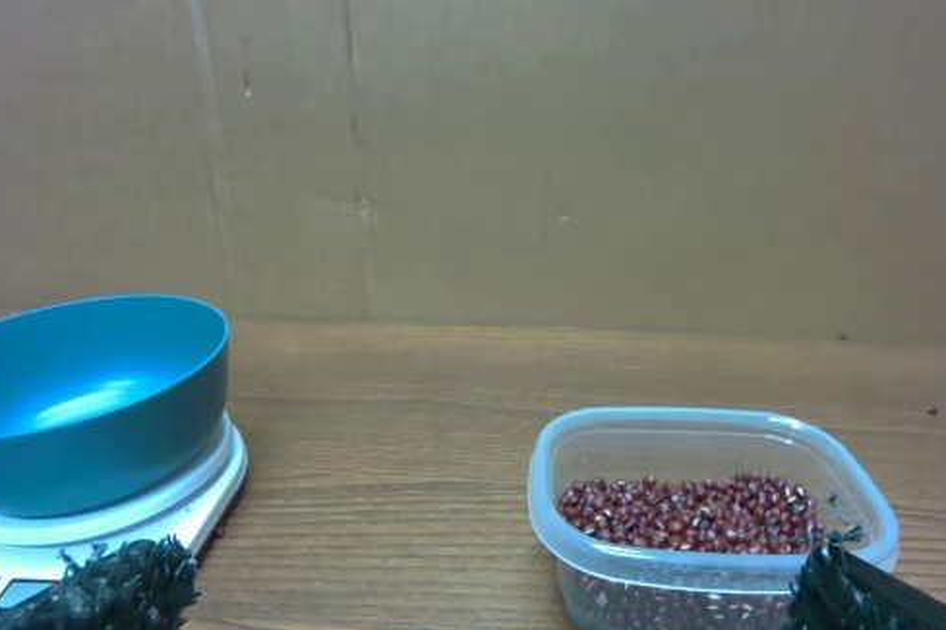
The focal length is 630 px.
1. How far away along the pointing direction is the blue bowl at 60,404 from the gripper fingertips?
Something like 27.5 centimetres.
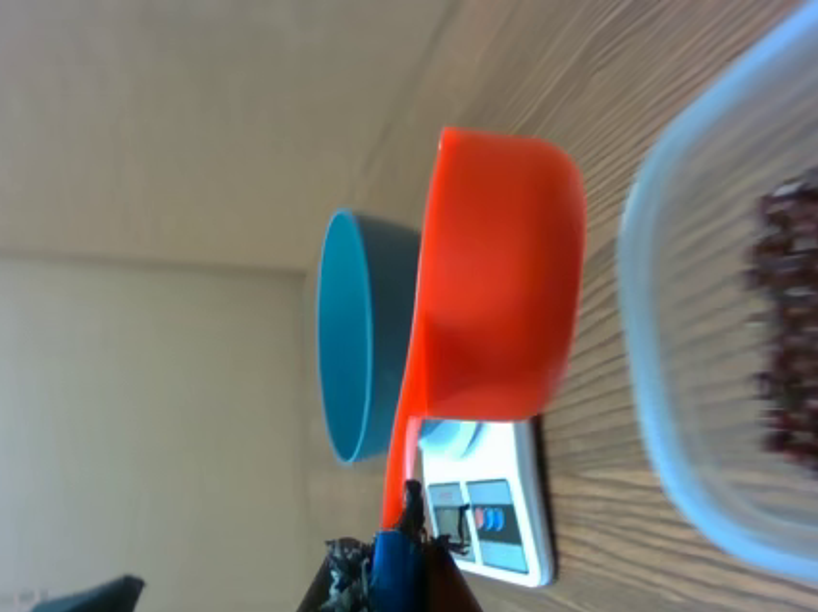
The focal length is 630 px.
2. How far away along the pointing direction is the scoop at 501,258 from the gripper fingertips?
Something like 3.7 centimetres.
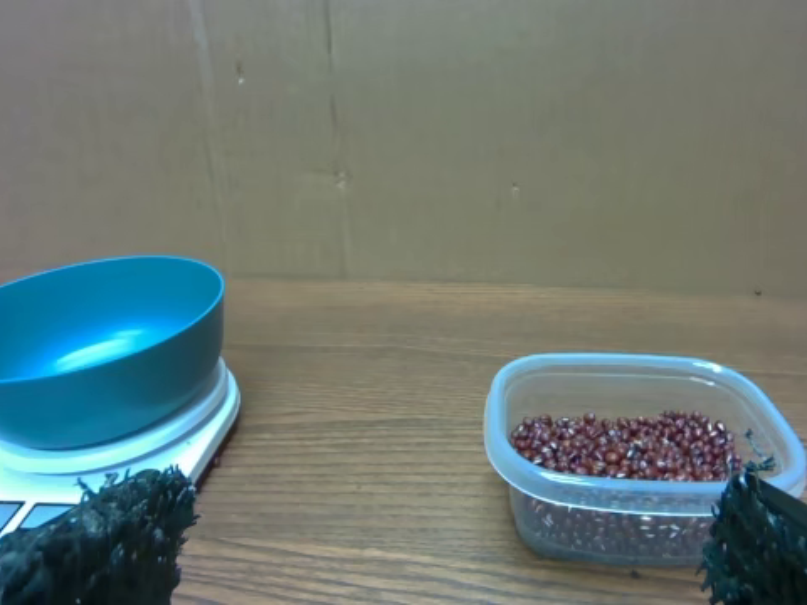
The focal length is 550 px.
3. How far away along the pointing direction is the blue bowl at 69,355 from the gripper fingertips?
Something like 27.1 centimetres.
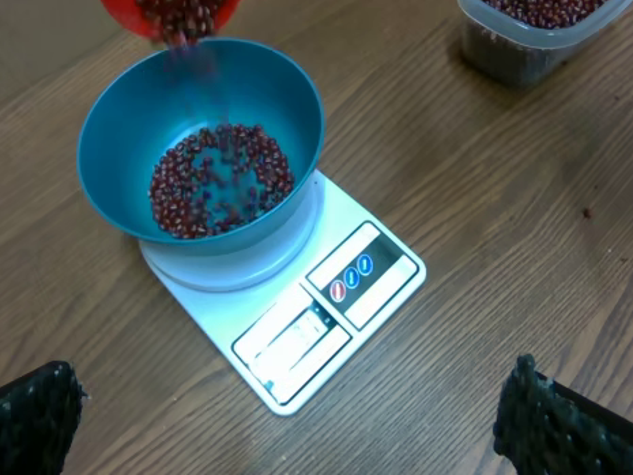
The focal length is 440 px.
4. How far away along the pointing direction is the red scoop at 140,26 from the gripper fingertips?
Something like 17.1 centimetres.
